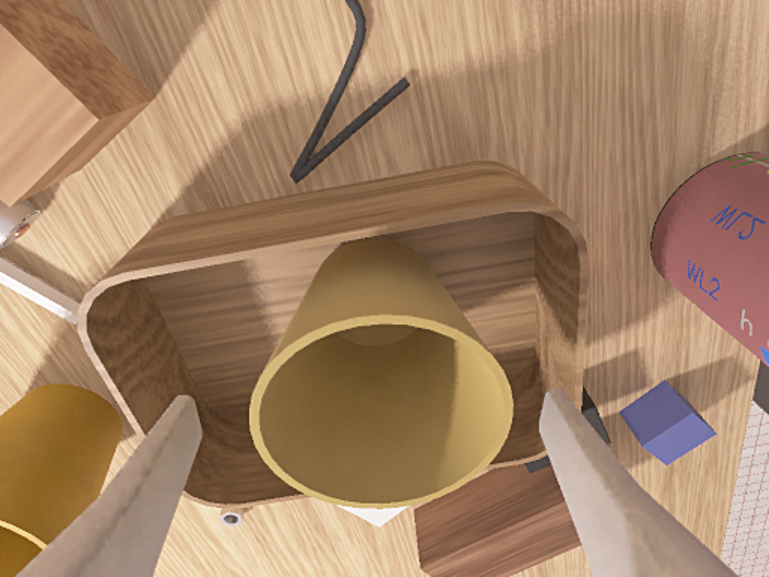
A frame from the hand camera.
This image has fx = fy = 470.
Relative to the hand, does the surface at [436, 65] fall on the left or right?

Right.

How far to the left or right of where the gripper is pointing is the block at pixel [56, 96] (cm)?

Left: 9.0 cm.

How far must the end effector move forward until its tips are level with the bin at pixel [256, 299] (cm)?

10.1 cm.

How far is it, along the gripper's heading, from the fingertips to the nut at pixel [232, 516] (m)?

0.104 m.

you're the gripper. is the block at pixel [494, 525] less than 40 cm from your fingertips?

Yes.

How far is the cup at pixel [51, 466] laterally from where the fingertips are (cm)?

Left: 13.8 cm.

